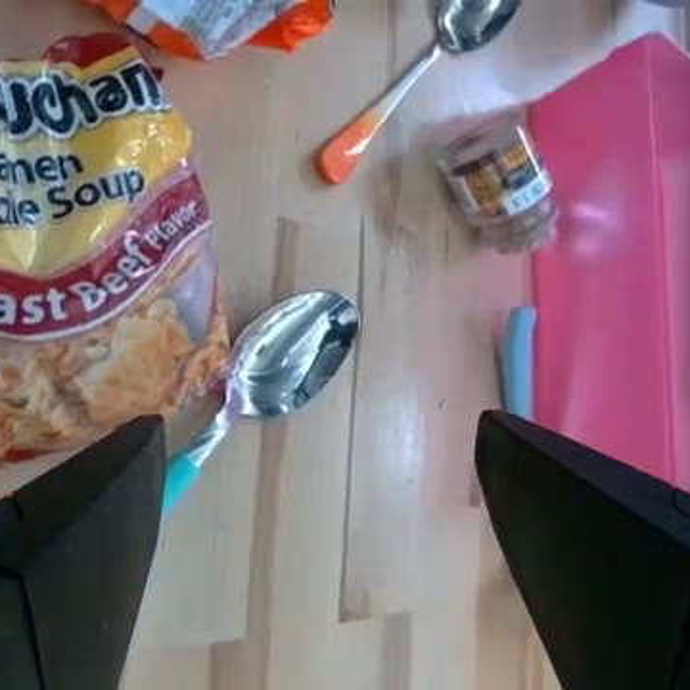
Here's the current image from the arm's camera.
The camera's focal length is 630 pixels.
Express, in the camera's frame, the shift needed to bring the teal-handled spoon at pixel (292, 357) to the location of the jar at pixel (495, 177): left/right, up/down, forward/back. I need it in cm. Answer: right by 9.2 centimetres; up by 7.8 centimetres; forward by 5.5 centimetres
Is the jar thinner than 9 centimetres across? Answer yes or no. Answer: yes
